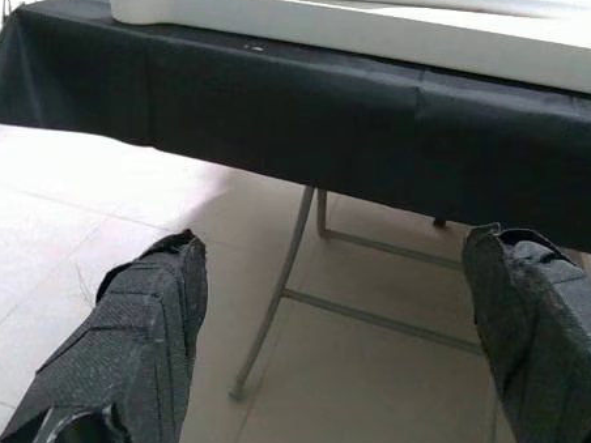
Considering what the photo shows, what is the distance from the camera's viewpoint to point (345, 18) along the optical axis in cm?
40.4

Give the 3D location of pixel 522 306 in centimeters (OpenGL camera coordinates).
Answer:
(3.4, -1.3, -7.9)

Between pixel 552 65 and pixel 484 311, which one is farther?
pixel 552 65

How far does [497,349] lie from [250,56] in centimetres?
35.2

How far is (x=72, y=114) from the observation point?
493 mm

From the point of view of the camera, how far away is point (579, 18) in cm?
40.4

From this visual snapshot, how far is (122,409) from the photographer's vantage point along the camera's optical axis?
61mm

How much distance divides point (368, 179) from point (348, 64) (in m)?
0.09

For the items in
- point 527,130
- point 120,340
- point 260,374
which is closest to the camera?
point 120,340

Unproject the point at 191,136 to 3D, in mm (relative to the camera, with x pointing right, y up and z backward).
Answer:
(-92, 75, -459)

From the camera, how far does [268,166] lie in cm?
44.4

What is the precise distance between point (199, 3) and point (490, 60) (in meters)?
0.24

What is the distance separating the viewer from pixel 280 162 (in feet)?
1.44

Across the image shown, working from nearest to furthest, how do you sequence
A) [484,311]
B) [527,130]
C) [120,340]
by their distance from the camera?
1. [120,340]
2. [484,311]
3. [527,130]

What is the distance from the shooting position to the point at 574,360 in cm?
6.7

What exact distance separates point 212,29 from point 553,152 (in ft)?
0.95

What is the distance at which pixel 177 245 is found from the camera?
95mm

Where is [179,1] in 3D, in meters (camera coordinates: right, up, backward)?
(-0.099, 0.187, -0.435)

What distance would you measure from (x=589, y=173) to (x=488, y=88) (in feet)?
0.30

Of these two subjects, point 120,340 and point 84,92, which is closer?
point 120,340

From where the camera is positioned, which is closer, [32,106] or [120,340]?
[120,340]

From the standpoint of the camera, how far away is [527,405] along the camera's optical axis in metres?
0.08

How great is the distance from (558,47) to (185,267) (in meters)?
0.37
